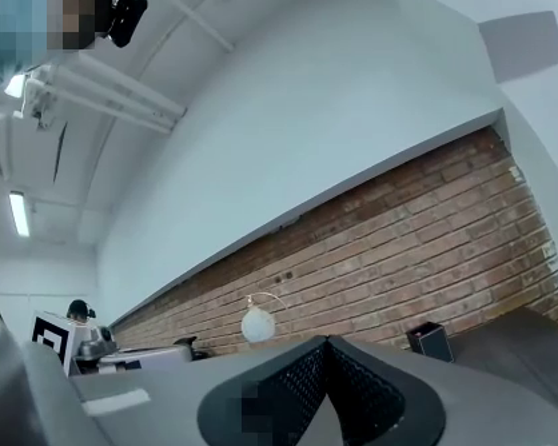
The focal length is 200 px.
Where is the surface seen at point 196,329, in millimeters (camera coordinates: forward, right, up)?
(1334, -615, -735)

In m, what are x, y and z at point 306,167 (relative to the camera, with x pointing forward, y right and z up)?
(0.792, 0.104, 0.223)

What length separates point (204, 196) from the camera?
3.939 feet

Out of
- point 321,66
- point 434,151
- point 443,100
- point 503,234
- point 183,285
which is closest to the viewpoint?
point 503,234

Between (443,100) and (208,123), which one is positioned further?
(208,123)

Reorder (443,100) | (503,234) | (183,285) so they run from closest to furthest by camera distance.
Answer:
(503,234)
(443,100)
(183,285)

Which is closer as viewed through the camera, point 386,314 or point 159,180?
point 386,314

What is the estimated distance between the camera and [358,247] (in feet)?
2.439

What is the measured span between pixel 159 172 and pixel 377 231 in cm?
185.8

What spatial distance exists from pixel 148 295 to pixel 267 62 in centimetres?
195.1

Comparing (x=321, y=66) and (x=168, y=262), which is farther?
(x=168, y=262)

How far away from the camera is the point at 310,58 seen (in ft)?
2.962

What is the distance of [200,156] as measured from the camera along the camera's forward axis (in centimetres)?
131.9

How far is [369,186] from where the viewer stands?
2.470 feet

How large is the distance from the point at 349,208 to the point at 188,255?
3.204 feet

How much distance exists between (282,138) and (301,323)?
0.850 meters

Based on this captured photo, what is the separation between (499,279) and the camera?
0.396 metres

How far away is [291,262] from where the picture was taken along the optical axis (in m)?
0.926

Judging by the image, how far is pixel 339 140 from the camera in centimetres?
71.9

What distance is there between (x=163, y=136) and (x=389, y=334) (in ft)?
7.881

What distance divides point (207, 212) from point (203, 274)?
0.445 m

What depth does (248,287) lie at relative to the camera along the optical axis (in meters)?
1.068

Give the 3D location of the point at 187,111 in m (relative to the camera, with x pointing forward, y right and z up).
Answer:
(1.663, -0.830, 0.964)
